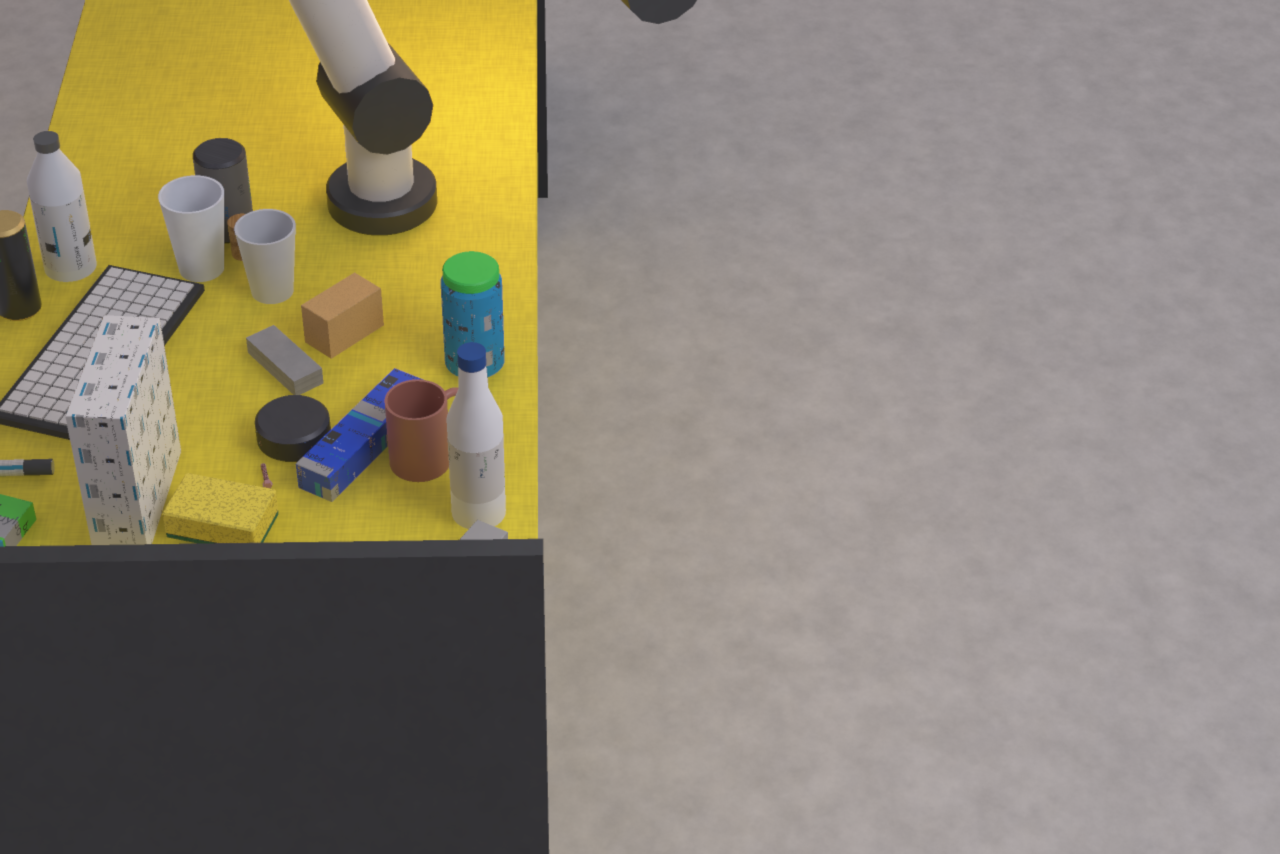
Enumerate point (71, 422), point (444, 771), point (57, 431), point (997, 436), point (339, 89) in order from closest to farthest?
point (444, 771) → point (71, 422) → point (57, 431) → point (339, 89) → point (997, 436)

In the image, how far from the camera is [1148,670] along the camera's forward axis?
11.335 ft

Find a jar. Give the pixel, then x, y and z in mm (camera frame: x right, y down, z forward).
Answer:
(472, 308), at (-193, -137, 2600)

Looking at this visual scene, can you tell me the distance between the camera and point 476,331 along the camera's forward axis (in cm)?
262.3

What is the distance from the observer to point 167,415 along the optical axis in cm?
250.4

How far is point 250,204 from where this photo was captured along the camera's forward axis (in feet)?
9.392

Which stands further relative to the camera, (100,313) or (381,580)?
(100,313)

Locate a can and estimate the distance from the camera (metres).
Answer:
[291, 426], 2.559 metres

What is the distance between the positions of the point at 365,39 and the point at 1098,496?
5.268 feet

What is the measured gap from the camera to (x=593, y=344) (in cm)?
402.5

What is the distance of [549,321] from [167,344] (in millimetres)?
1415

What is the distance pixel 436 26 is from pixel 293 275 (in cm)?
64.3

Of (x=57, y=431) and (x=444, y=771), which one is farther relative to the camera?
(x=57, y=431)

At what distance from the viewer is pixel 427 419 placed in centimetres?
248.6

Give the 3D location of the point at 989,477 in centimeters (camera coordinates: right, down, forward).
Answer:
(58.5, 8.5, 377.7)

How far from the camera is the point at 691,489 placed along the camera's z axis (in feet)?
12.285

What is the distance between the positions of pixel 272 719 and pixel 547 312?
6.980 feet

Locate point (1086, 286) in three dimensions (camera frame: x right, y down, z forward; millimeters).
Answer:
(826, -260, 4173)

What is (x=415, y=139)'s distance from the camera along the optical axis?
2.827m
